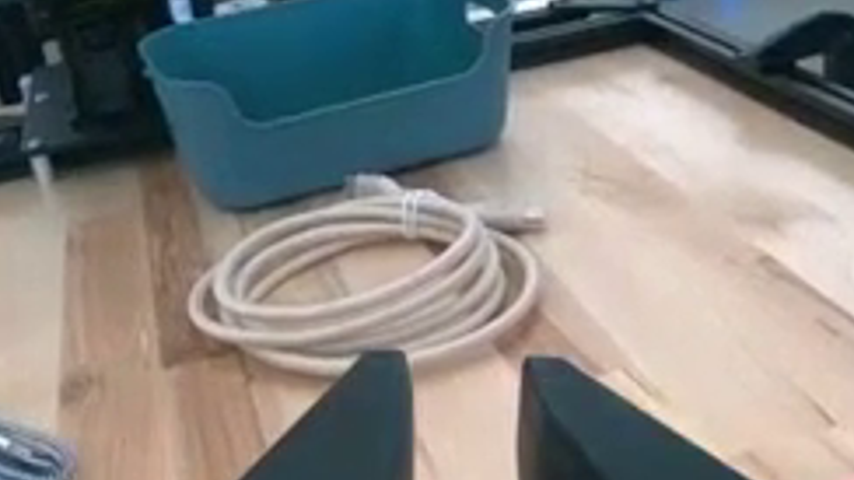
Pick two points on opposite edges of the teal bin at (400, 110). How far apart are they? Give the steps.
Physical span ≈ 18.9 cm
Edges: (170, 128), (510, 43)
Span in pixels = √((510 - 170)² + (128 - 43)²) = 350 px
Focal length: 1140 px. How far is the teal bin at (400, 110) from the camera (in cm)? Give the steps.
Distance from the camera = focal length · physical span / span in pixels = 1140 · 18.9 / 350 = 61.6 cm
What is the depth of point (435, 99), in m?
0.616
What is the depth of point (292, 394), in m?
0.440
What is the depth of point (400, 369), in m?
0.103
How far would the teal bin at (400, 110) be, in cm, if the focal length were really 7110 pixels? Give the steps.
Distance from the camera = focal length · physical span / span in pixels = 7110 · 18.9 / 350 = 383.9 cm
